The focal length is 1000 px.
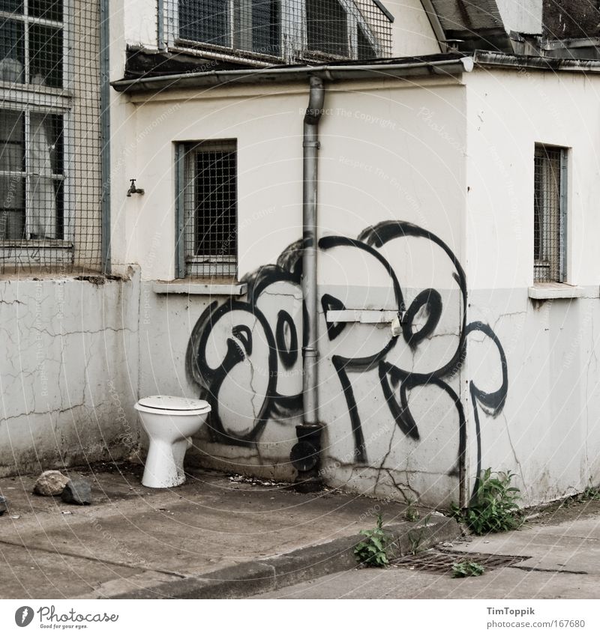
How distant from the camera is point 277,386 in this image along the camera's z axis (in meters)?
8.45

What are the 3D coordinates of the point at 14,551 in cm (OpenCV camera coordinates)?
(-178, 146, 627)

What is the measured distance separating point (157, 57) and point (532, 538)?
5.26 meters

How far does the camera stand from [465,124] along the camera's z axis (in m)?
7.54

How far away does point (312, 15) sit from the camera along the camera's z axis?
36.2ft

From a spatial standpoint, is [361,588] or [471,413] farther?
[471,413]

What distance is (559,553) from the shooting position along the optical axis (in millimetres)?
7141

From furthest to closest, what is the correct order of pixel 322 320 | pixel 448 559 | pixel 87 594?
pixel 322 320
pixel 448 559
pixel 87 594

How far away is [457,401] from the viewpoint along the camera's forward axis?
299 inches

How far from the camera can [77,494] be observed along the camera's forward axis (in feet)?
24.6

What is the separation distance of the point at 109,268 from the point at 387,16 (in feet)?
15.6

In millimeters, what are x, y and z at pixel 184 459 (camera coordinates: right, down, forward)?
(-1013, 1239, 8781)

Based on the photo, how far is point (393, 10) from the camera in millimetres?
11836

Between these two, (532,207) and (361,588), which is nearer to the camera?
(361,588)

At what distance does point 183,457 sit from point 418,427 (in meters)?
2.03

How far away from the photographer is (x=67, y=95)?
9008 millimetres

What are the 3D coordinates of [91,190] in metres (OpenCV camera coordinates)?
(-1.90, -1.16, 9.12)

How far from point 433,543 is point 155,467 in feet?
7.85

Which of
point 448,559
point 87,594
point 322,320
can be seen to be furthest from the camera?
point 322,320

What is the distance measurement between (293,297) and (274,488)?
158 centimetres

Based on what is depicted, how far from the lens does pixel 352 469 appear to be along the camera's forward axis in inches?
318

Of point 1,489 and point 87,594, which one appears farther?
point 1,489

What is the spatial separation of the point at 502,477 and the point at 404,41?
20.0 ft
